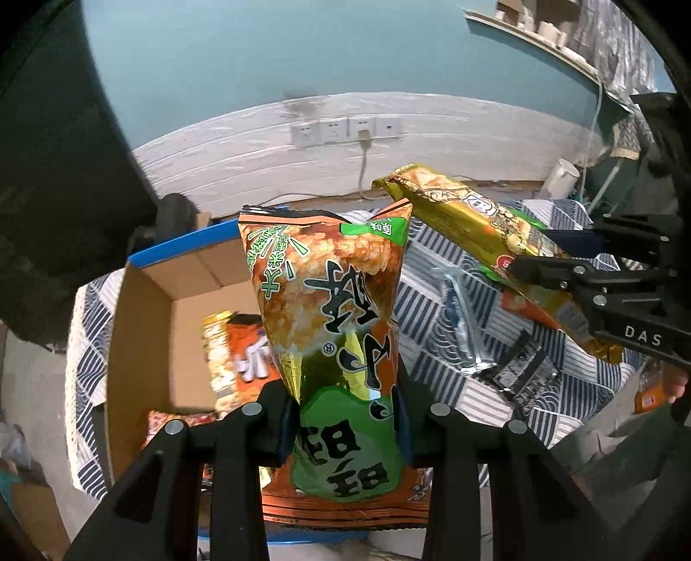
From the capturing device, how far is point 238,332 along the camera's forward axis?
0.250 m

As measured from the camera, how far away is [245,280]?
1.144 feet

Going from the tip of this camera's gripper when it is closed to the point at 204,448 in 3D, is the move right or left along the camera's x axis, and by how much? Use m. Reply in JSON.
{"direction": "left", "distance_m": 0.042}

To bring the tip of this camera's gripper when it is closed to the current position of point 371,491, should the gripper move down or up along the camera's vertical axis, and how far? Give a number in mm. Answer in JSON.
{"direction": "down", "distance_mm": 43}

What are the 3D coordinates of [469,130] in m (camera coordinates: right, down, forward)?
(0.444, -0.567, 0.733)

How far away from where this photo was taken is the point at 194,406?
0.869ft

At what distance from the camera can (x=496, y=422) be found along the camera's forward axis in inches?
9.64

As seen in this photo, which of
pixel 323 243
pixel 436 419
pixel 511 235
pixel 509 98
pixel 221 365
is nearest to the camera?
pixel 436 419

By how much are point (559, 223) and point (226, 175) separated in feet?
3.015

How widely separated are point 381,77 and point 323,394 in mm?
793

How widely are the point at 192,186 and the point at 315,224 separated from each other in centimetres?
85.3

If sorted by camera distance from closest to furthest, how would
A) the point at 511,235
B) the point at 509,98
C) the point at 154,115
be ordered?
the point at 511,235
the point at 154,115
the point at 509,98

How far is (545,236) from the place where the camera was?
13.7cm

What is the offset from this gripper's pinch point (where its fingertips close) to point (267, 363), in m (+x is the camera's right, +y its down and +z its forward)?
(-0.063, 0.026, 0.077)

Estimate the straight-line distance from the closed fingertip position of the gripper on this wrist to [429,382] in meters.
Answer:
0.182

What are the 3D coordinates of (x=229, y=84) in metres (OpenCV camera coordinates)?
(-0.298, -0.538, 0.486)

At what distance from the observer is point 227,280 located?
338mm

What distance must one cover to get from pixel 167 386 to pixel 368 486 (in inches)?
12.14

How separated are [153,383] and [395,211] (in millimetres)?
320

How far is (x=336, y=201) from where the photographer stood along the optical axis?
36.64 inches

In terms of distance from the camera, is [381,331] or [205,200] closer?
[381,331]

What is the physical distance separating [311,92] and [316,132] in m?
0.134

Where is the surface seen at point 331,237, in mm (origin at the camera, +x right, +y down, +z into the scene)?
(-4, -19, 94)

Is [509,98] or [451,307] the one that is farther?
[509,98]

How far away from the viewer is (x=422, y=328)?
1.006 feet

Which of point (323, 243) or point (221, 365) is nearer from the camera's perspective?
point (323, 243)

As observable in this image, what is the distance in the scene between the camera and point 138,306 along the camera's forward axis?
0.256 m
